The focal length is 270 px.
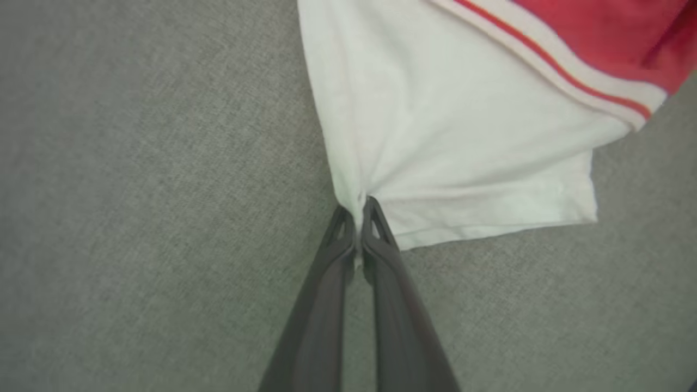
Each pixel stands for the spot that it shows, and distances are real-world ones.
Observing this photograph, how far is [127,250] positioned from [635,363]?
0.26 m

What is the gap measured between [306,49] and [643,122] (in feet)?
0.50

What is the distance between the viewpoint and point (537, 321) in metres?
0.12

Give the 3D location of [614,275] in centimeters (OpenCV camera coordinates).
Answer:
(12.7, 4.2, 12.0)

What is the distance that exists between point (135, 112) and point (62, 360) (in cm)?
12.0

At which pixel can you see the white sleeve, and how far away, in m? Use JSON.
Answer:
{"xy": [452, 136], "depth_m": 0.109}

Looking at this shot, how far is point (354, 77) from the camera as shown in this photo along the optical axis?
107mm

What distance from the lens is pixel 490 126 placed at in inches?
4.31

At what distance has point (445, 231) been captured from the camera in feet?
0.37

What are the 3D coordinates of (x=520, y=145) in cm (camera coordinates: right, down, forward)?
(7.2, -1.8, 10.9)

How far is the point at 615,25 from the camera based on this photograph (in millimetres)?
108

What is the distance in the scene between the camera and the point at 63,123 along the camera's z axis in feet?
0.37

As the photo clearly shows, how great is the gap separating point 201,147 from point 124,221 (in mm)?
47

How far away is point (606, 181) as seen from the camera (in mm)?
116

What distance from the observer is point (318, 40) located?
4.13 inches
